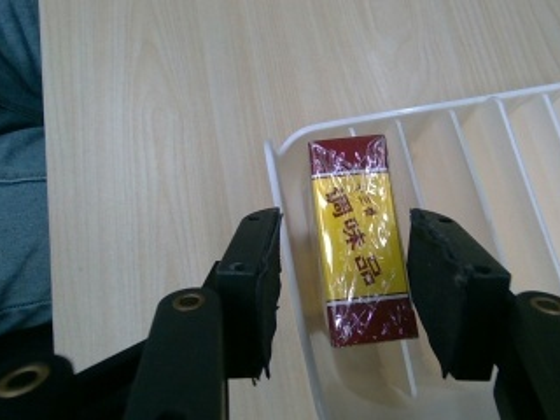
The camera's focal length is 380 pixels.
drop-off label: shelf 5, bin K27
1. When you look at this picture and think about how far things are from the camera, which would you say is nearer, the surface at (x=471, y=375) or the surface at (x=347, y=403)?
The surface at (x=471, y=375).
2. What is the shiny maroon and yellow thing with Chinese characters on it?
a box of seasoning
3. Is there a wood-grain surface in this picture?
Yes, there is a pale wood-grain surface.
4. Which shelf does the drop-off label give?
shelf 5
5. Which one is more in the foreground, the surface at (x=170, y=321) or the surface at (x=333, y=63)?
The surface at (x=170, y=321).
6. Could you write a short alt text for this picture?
A maroon and yellow box wrapped in clear plastic sits in a white divided tray between two black gripper fingers.
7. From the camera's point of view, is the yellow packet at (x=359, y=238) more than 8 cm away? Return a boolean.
True
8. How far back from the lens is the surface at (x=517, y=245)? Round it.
23 cm.
